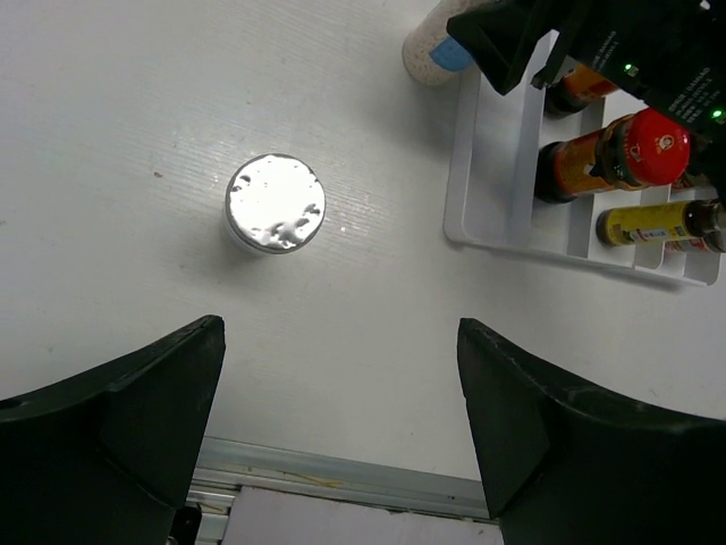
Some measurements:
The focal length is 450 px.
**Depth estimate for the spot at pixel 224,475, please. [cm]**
About 40.1 cm.

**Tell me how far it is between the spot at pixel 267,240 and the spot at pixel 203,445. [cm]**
About 23.4 cm.

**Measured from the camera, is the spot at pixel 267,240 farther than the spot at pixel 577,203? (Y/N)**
N.

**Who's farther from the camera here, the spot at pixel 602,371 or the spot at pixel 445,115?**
The spot at pixel 602,371.

